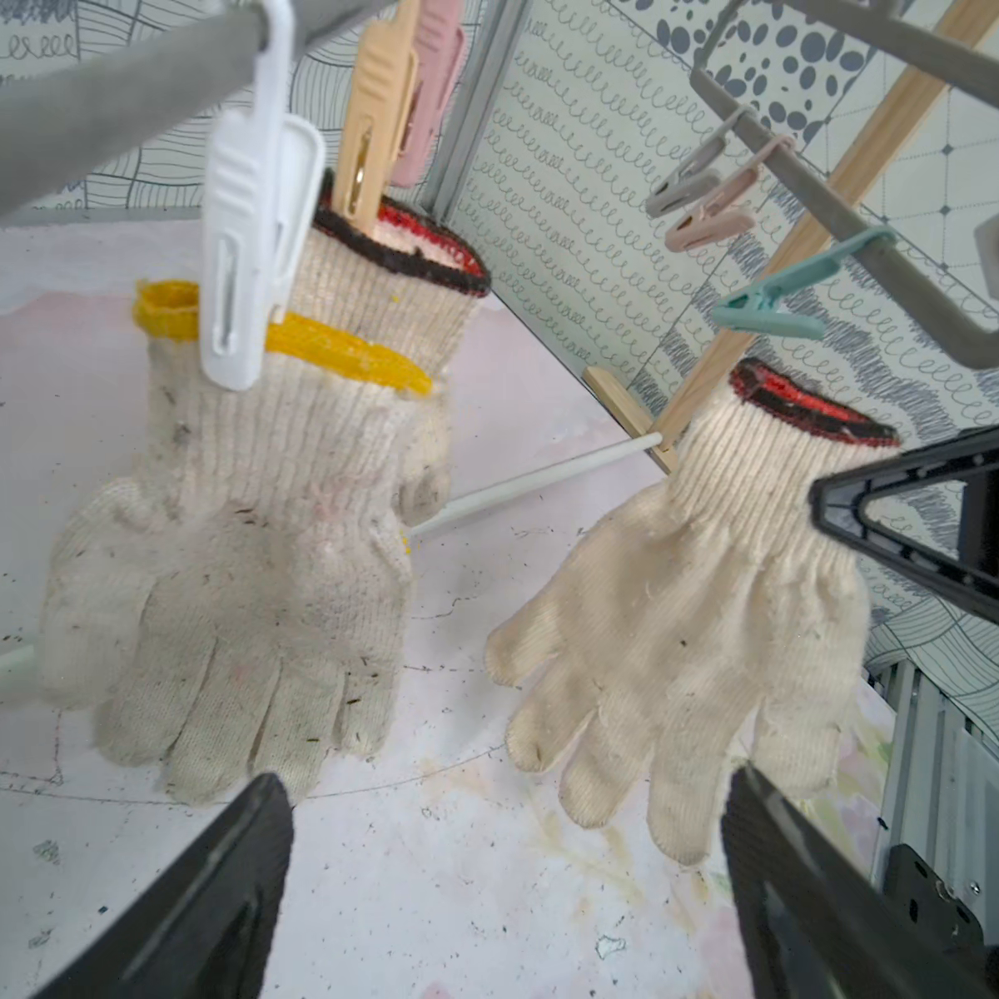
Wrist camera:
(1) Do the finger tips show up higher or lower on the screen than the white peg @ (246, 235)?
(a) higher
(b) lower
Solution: b
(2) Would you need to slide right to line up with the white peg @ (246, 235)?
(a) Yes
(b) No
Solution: b
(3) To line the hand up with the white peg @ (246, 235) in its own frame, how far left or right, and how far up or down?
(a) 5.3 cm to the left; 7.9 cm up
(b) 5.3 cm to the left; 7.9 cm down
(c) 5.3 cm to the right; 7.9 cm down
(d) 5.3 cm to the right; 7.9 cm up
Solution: a
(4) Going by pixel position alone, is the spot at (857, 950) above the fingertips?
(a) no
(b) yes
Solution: a
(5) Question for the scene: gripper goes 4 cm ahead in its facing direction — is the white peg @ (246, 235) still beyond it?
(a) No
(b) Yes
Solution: b
